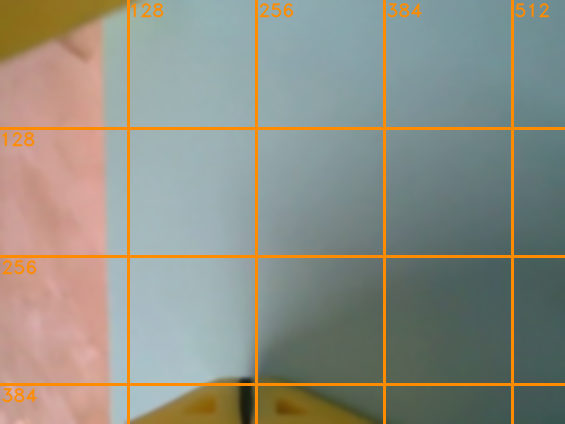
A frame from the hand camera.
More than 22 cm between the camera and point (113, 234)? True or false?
False.
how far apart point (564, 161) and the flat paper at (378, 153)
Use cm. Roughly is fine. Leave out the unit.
2
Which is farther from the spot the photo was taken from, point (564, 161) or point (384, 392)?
point (384, 392)
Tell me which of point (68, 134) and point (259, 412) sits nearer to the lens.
point (259, 412)
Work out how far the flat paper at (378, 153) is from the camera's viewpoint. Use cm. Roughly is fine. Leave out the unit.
7
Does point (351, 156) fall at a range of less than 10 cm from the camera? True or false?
True.
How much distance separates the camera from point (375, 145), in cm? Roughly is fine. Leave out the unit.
7
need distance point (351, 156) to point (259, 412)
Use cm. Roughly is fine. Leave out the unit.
4
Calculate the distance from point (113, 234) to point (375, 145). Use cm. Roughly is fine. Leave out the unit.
7
